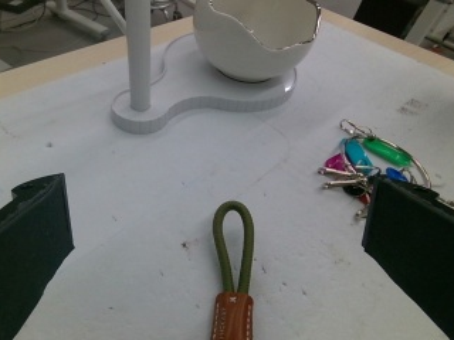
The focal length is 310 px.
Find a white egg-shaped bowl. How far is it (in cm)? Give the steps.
Pixel: (260, 47)
Edges: (196, 41), (314, 41)
Span in pixels = 314 − 196 = 118 px
Physical span ≈ 12.1 cm
Distance = focal length × physical span / span in pixels = 310 × 12.1 / 118 = 31.8 cm
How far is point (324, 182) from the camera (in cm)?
28.1
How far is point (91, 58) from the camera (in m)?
0.41
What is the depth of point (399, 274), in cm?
8.2
